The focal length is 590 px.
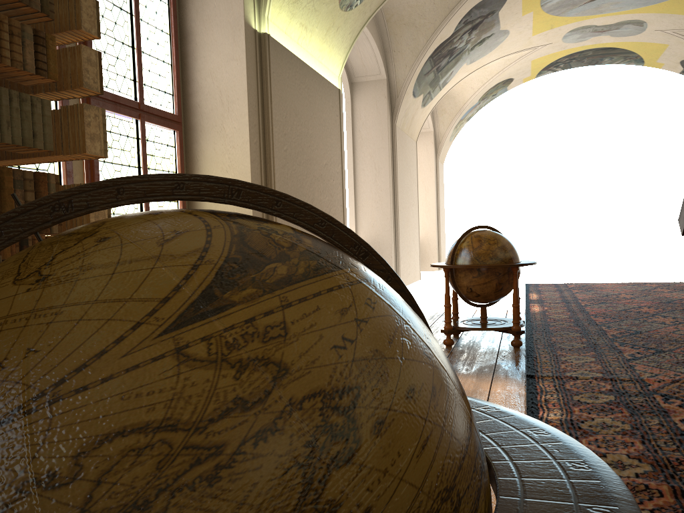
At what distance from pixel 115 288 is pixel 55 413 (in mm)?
144

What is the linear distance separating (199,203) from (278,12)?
274 cm

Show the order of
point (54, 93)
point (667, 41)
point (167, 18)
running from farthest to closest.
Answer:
point (667, 41) > point (167, 18) > point (54, 93)

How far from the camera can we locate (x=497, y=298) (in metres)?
7.14

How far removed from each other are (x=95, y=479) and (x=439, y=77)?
17.2 meters

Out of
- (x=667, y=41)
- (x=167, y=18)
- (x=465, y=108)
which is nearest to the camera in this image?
(x=167, y=18)

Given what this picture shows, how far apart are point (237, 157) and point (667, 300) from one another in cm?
815

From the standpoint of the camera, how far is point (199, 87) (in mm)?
7364

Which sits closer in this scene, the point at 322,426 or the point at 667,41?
the point at 322,426

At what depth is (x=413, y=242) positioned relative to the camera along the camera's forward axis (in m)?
17.2

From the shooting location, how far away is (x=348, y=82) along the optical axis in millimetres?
14609

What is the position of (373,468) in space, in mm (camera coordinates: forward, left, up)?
(597, -32, -202)

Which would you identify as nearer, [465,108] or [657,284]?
[657,284]

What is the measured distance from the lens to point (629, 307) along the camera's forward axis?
9878 mm

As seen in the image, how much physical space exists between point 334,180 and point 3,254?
6.58 m

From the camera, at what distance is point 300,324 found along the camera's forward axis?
65 centimetres

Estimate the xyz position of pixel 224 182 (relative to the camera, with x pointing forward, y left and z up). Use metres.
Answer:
(0.93, 0.18, 0.14)

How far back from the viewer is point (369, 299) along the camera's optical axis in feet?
2.48

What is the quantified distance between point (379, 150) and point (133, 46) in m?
8.85

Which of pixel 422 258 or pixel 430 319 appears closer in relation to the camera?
pixel 430 319

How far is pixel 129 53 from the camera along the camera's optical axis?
6432 mm

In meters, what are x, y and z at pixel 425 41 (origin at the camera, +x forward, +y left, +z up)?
(14.00, -1.97, 5.36)

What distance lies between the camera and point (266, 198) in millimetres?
960
